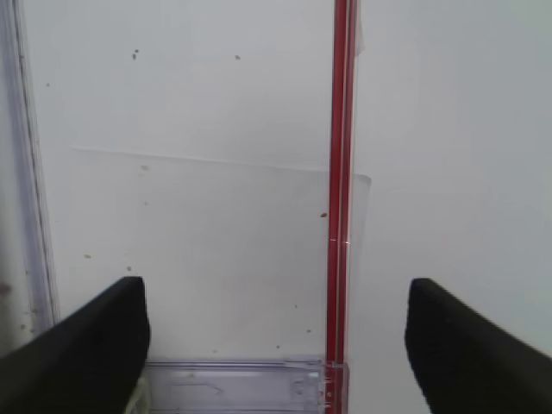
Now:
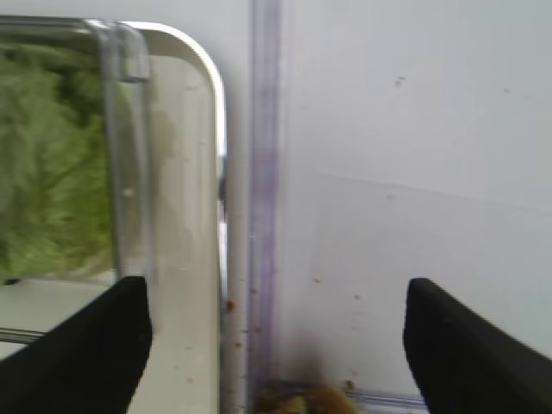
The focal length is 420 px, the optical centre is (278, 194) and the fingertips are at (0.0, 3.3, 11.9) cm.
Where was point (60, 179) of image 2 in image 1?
out of view
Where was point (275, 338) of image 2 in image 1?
[55, 315]
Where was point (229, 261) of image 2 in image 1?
out of view
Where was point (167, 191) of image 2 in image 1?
out of view
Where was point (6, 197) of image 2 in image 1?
out of view
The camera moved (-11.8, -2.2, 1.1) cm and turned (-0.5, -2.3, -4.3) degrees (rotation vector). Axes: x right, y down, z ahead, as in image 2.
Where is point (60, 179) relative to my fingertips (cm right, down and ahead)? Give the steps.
Same point in image 1: out of view, so can't triangulate
Depth by eye: about 18.8 cm
Right of the camera: about -9.6 cm
Down from the camera: about -0.6 cm
Offset = (right, down, depth) - fingertips = (-9.6, -0.6, 18.8) - (0.0, 3.3, 11.9) = (-9.6, -3.9, 6.9) cm
If I closed now, would that point be between the fingertips? no
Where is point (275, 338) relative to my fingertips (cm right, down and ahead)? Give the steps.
Same point in image 1: (55, 315)
Lens distortion: small
Without the rotation = (55, 315) rotated by (0.5, 2.3, 4.3) degrees = (69, 293)
Disparity in x = 69 - 275 = -206 px
Pixels from centre = 69 - 278 = -209 px
Depth = (focal length * move right - pixels from centre * move ahead) / disparity = (420 * (-11.8) - (-209) * 1.1) / (-206) = (-4956 - (-229.9)) / (-206) = -4726.1 / (-206) = 22.9 cm
Right of the camera = (x - centre x) * depth / focal length = (275 - 278) * 22.9 / 420 = -0.2 cm
Down from the camera = (y - centre y) * depth / focal length = (338 - 194) * 22.9 / 420 = 7.9 cm
Offset = (right, down, depth) - fingertips = (-0.2, 7.9, 22.9) - (0.0, 3.3, 11.9) = (-0.2, 4.6, 11.0) cm
If I closed now, would that point be between the fingertips? no
